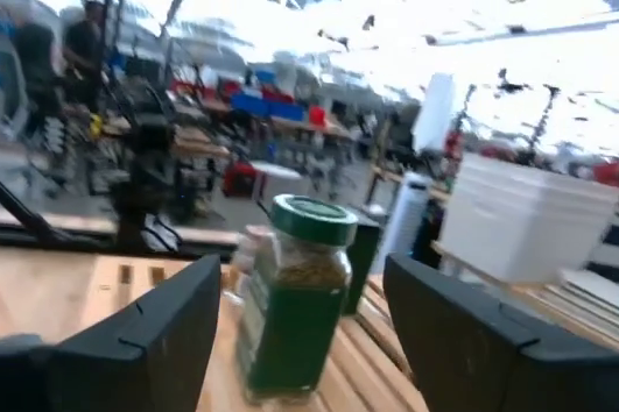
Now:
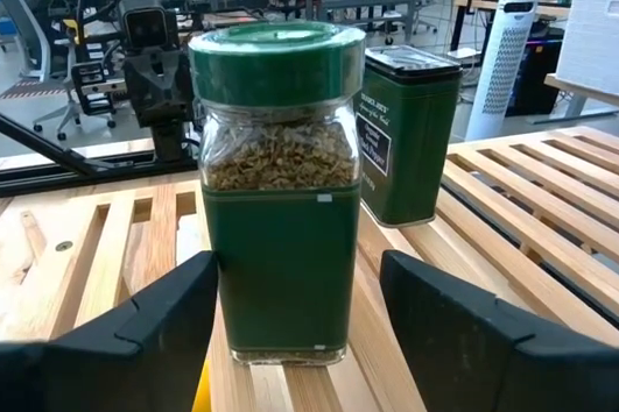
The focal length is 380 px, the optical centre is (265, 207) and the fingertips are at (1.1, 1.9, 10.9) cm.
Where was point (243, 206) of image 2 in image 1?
[292, 292]
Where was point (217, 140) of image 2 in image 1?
[285, 253]
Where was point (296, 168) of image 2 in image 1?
[325, 275]
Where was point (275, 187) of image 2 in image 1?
[312, 284]
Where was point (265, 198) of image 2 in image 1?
[305, 289]
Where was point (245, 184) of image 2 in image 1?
[299, 281]
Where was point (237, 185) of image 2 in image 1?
[295, 281]
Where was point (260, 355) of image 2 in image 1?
[268, 395]
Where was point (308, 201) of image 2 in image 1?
[325, 292]
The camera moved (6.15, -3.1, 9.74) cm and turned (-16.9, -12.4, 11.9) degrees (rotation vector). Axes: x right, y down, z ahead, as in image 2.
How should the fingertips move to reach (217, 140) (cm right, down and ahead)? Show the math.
Match in image 1: (285, 253)
Lens distortion: small
Corrected for the turn = (285, 253) rotated by (16.9, 12.4, -11.9) degrees = (368, 126)
Shift in x = 368 - 217 = 151 px
Pixels from centre = 368 - 265 = 103 px
Depth = (focal length × move right - pixels from centre × move ahead) / shift = (380 × 6.15 - 103 × 9.74) / 151 = (2337 - 1003.22) / 151 = 1333.78 / 151 = 8.8 cm
Right of the camera = (x - centre x) × depth / focal length = (217 - 265) × 8.8 / 380 = -1.1 cm
Down from the camera = (y - centre y) × depth / focal length = (140 - 207) × 8.8 / 380 = -1.6 cm
Offset = (right, down, depth) - fingertips = (-1.1, -1.6, 8.8) - (1.1, 1.9, 10.9) = (-2.2, -3.5, -2.1) cm
Is that point where the fingertips would close? no
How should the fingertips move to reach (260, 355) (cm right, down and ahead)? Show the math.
Match in image 1: (268, 395)
Lens distortion: small
Corrected for the turn = (268, 395) rotated by (16.9, 12.4, -11.9) degrees = (373, 262)
Shift in x = 373 - 260 = 113 px
Pixels from centre = 373 - 265 = 108 px
Depth = (focal length × move right - pixels from centre × move ahead) / shift = (380 × 6.15 - 108 × 9.74) / 113 = (2337 - 1051.92) / 113 = 1285.08 / 113 = 11.4 cm
Right of the camera = (x - centre x) × depth / focal length = (260 - 265) × 11.4 / 380 = -0.1 cm
Down from the camera = (y - centre y) × depth / focal length = (355 - 207) × 11.4 / 380 = 4.4 cm
Offset = (right, down, depth) - fingertips = (-0.1, 4.4, 11.4) - (1.1, 1.9, 10.9) = (-1.2, 2.5, 0.5) cm
Is that point where the fingertips would close? no
